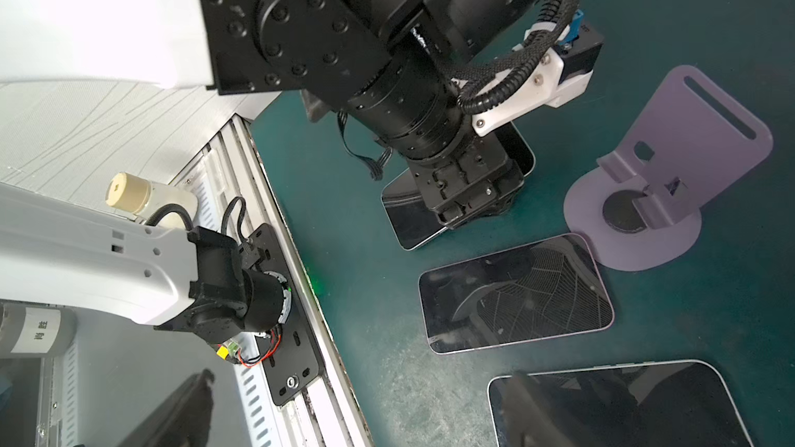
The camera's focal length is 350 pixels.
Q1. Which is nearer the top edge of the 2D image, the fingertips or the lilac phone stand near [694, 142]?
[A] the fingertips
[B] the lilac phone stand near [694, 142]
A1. B

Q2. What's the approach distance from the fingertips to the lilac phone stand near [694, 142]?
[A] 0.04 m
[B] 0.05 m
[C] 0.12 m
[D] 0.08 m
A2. C

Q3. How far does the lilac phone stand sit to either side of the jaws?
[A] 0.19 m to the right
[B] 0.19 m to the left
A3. A

